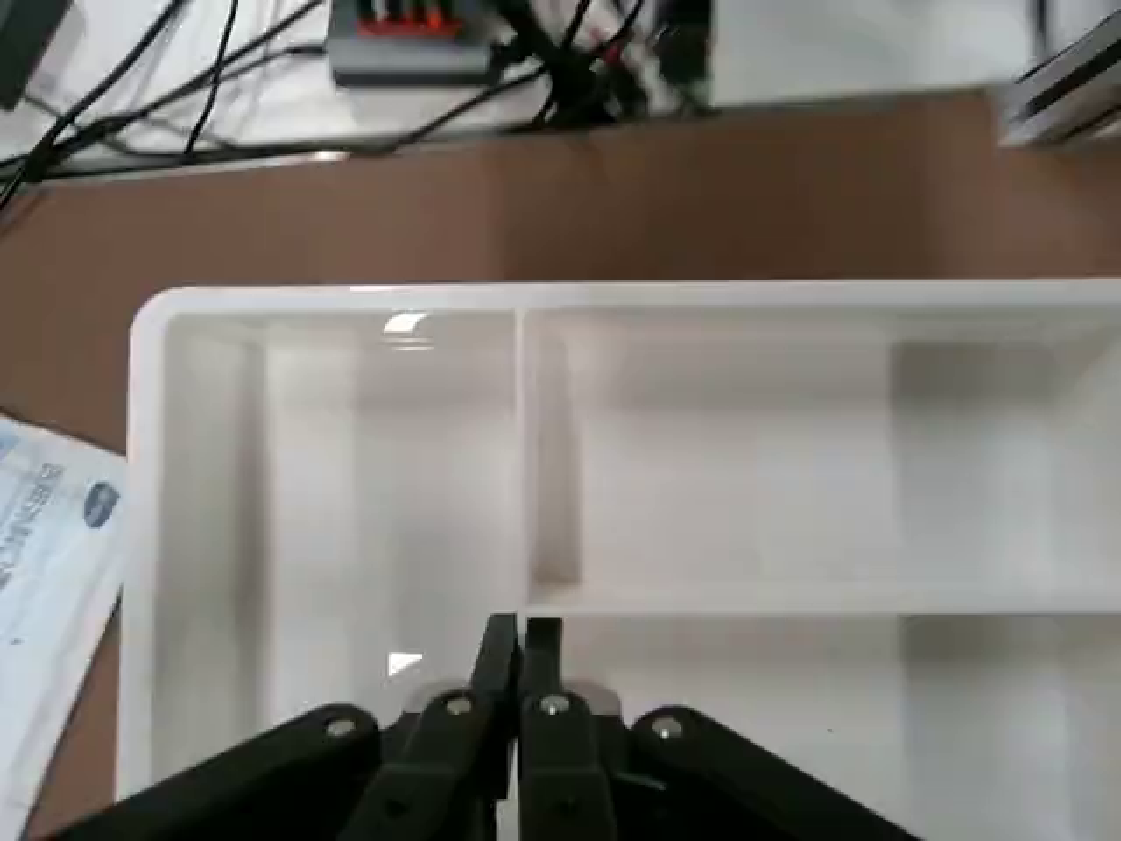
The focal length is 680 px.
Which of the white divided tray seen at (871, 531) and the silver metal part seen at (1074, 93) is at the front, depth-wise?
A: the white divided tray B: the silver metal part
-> A
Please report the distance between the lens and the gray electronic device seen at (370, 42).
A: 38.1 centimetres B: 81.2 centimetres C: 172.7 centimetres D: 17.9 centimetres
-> A
